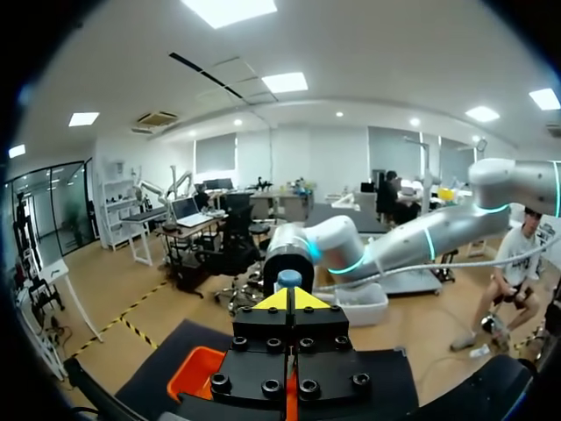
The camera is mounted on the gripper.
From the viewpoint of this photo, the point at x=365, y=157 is 14.3ft away.
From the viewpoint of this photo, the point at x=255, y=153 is 16.2ft away.
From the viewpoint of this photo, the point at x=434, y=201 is 9.5ft away.
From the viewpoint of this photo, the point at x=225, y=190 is 16.8ft away.
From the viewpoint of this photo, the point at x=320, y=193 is 15.7ft away.
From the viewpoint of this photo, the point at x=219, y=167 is 17.2ft away.
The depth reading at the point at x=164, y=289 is 5.7ft.
